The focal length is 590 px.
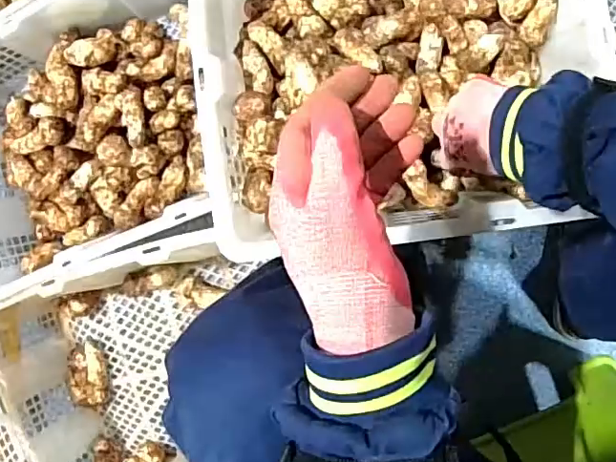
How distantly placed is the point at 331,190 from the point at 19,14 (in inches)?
24.17

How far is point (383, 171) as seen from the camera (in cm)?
33.2

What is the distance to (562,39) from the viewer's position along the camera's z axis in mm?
495

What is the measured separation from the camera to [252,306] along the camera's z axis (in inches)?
14.04

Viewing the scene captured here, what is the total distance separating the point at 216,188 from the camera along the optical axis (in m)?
0.485

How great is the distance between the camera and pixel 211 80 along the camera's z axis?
1.568 ft

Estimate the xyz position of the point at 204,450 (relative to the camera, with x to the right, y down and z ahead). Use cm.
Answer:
(-6.8, 13.4, 34.3)

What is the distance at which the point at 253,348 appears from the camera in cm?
34.0

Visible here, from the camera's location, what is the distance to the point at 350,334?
0.886ft

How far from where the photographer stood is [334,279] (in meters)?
0.267

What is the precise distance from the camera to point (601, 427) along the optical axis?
0.617 meters

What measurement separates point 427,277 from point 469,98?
1.225ft

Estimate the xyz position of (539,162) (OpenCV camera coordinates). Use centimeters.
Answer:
(14.8, -4.7, 36.0)

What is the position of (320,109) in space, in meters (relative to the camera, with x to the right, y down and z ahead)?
(0.005, -0.060, 0.287)

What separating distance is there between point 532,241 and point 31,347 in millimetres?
743
